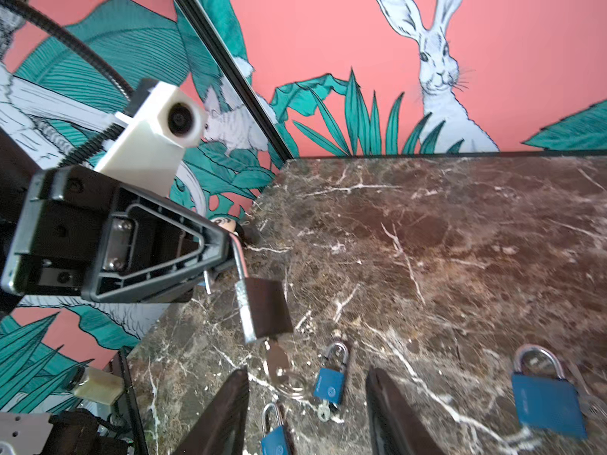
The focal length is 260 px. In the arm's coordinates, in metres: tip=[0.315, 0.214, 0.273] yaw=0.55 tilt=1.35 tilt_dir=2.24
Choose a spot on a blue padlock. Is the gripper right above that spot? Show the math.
Blue padlock: pixel (329, 383)
Spot straight below the gripper: below the image
Offset right in the image ≈ -0.095 m
Offset up in the image ≈ 0.097 m
Image right, in the arm's axes = (cos(yaw), sin(yaw)) = (cos(0.55), sin(0.55)) = (0.853, 0.523)
Image up, in the arm's axes = (-sin(yaw), cos(yaw)) = (-0.523, 0.853)
Move = offset right × image right + offset up × image up = -0.095 × (0.853, 0.523) + 0.097 × (-0.523, 0.853) = (-0.132, 0.033) m
Target = tip + move = (0.315, 0.214) + (-0.132, 0.033) = (0.183, 0.247) m
Length of the move = √((-0.132)² + 0.033²) = 0.136 m
Lined up (within 0.02 m)? 0.136 ≥ 0.02, so no
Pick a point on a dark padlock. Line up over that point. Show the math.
Dark padlock: pixel (261, 297)
Spot straight below the gripper: below the image
Offset right in the image ≈ -0.017 m
Offset up in the image ≈ 0.037 m
Image right, in the arm's axes = (cos(yaw), sin(yaw)) = (cos(0.55), sin(0.55)) = (0.853, 0.523)
Image up, in the arm's axes = (-sin(yaw), cos(yaw)) = (-0.523, 0.853)
Move = offset right × image right + offset up × image up = -0.017 × (0.853, 0.523) + 0.037 × (-0.523, 0.853) = (-0.034, 0.023) m
Target = tip + move = (0.315, 0.214) + (-0.034, 0.023) = (0.281, 0.237) m
Length of the move = √((-0.034)² + 0.023²) = 0.041 m
Lined up before moving (within 0.02 m)? 0.041 ≥ 0.02, so no
